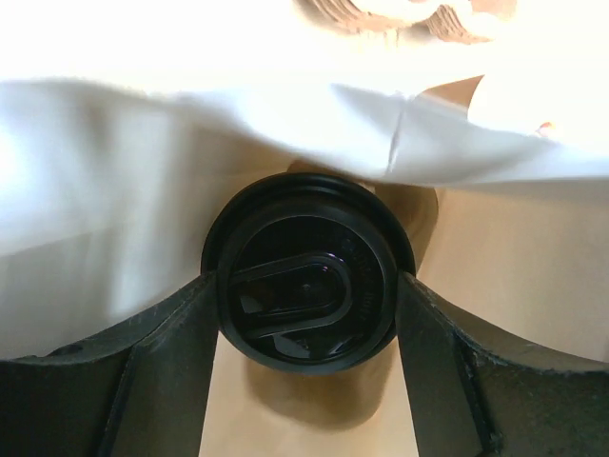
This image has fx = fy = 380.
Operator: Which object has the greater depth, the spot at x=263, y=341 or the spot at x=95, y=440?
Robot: spot at x=263, y=341
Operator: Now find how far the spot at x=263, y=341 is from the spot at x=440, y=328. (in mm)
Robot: 74
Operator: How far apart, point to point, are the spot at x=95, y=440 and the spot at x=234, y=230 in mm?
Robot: 82
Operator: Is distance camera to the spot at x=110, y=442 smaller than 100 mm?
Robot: yes
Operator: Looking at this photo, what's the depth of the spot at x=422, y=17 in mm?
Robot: 271
